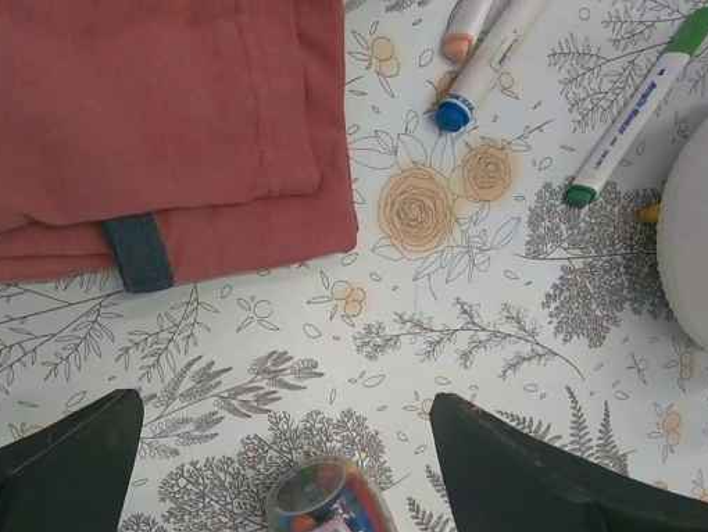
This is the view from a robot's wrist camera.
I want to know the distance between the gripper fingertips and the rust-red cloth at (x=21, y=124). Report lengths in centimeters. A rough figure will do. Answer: The gap is 12 cm.
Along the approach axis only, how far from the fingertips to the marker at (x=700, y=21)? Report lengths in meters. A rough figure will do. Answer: About 0.22 m.
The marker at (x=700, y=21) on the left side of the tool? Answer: no
